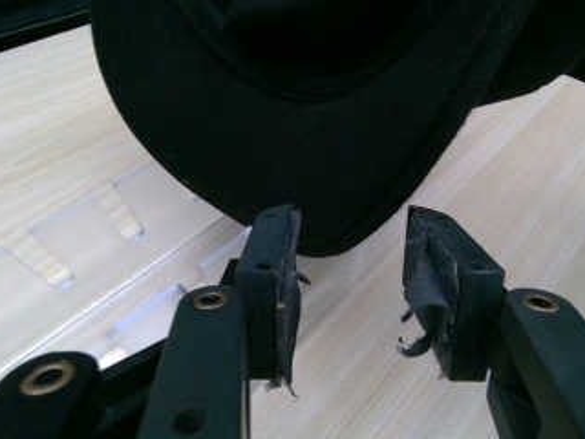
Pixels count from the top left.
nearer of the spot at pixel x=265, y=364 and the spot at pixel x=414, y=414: the spot at pixel x=265, y=364
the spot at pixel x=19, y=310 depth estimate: 0.189 metres
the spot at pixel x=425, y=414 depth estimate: 0.188 metres
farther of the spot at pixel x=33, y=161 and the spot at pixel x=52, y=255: the spot at pixel x=33, y=161
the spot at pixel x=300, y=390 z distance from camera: 0.197 metres
